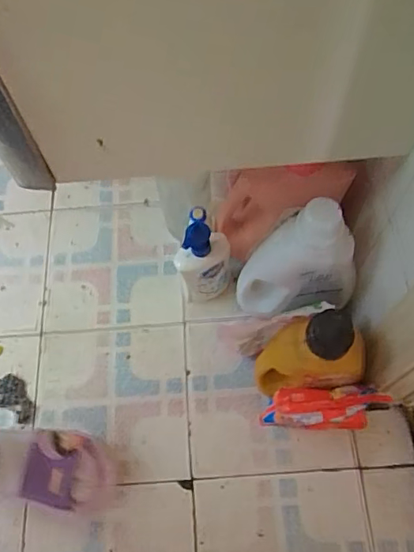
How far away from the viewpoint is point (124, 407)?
809 mm

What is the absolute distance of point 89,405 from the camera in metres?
0.812

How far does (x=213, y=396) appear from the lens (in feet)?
2.657

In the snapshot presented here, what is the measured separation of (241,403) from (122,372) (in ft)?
0.649

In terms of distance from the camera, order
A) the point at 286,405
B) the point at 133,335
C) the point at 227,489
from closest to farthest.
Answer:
the point at 286,405 → the point at 227,489 → the point at 133,335

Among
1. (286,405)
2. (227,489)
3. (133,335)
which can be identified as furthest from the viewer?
(133,335)

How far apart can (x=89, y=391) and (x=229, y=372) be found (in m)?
0.226

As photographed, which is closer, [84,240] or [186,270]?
[186,270]

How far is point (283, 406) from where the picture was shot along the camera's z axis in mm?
689

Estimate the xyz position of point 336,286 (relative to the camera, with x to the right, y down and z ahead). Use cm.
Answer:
(18.8, 1.5, 73.7)

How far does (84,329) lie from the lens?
0.855 metres

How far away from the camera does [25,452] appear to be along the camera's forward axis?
2.288ft

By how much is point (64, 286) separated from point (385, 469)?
1.921 feet

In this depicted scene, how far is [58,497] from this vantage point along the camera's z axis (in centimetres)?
68.6

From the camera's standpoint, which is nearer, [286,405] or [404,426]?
[286,405]

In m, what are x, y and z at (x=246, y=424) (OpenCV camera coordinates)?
(0.060, 0.227, 0.790)

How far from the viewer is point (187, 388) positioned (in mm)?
817

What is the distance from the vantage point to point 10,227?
0.937m

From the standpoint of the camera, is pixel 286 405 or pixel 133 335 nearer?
pixel 286 405

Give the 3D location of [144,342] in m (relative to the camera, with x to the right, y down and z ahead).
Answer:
(-0.105, 0.110, 0.849)

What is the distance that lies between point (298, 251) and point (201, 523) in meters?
0.412

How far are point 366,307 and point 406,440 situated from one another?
20.7 centimetres

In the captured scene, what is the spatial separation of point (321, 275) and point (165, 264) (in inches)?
11.47
